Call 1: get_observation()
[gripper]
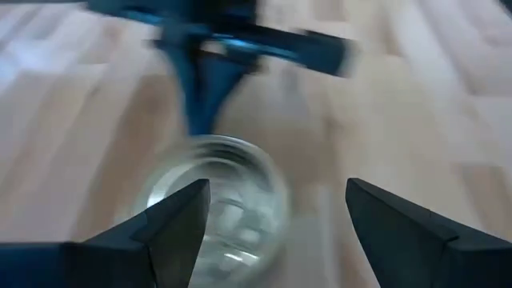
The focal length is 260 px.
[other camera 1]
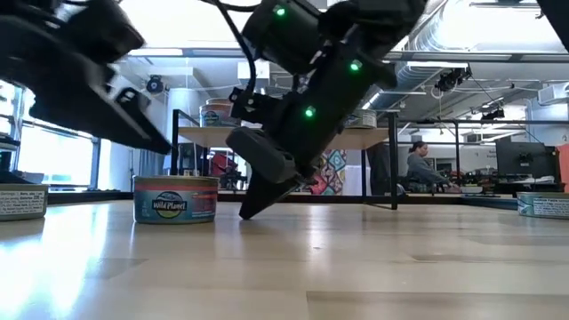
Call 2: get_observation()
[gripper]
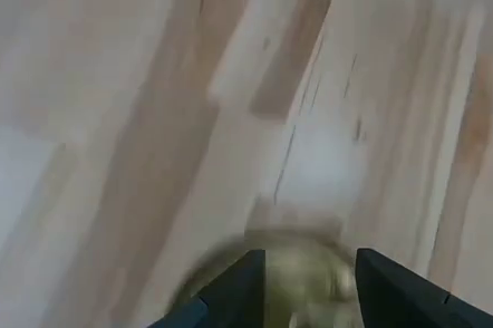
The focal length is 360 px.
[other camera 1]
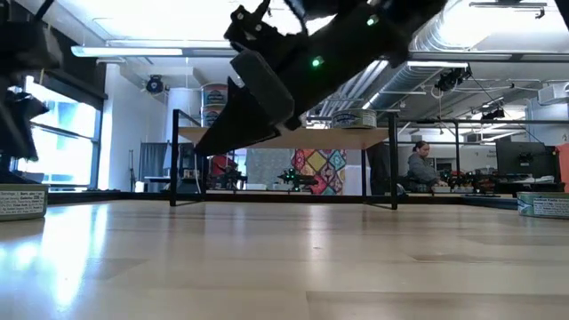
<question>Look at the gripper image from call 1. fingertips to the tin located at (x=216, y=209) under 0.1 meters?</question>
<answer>Yes.</answer>
